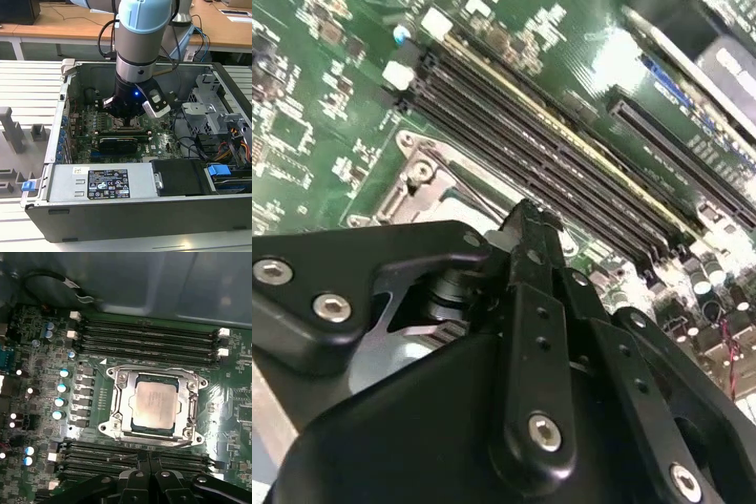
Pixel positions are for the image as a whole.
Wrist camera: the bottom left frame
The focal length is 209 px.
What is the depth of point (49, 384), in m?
0.21
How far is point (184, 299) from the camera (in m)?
0.18
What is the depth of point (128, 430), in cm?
19.8
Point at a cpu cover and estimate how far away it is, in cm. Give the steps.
Location: (122, 389)
Edge pixels: (112, 403), (197, 409)
Span in pixels = √((197 − 112)² + (409 − 403)²) = 85 px
Real span ≈ 8.2 cm
Depth = focal length × real span ÷ span in pixels = 209 × 8.2 ÷ 85 = 20.2 cm
